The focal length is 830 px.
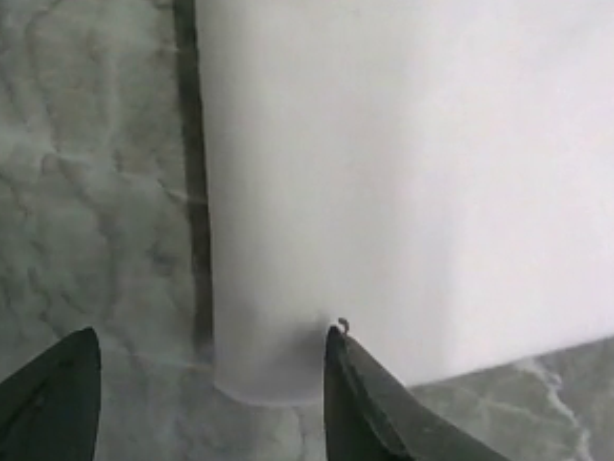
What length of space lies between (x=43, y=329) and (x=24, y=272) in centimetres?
1.3

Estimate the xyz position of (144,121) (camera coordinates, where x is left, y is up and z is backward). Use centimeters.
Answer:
(2.9, 1.9, -14.3)

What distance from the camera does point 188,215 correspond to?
6.07 inches

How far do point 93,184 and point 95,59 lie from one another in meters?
0.022

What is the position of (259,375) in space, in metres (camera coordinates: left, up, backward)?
(0.010, -0.029, -0.166)

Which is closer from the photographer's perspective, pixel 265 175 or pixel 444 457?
pixel 444 457

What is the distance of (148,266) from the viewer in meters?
0.155

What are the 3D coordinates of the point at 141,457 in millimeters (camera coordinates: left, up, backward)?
(35, -48, -172)

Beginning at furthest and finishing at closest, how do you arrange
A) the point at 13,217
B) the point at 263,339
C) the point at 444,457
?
the point at 263,339, the point at 13,217, the point at 444,457

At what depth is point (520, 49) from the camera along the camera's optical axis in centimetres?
15.8

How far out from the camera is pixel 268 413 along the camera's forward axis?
18.1cm

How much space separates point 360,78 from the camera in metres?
0.147

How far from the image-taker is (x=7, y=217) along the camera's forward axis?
14.0 centimetres

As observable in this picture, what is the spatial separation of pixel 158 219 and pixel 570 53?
84 mm

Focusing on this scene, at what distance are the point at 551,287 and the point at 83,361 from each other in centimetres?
10.2

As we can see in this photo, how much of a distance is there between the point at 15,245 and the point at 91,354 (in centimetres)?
2.4

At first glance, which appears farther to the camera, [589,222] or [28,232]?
[589,222]

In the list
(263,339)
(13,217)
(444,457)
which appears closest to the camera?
(444,457)

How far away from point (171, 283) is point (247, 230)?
20mm

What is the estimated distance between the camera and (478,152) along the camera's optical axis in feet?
0.531

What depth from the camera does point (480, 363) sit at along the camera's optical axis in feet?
0.596

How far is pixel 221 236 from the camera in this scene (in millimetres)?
153
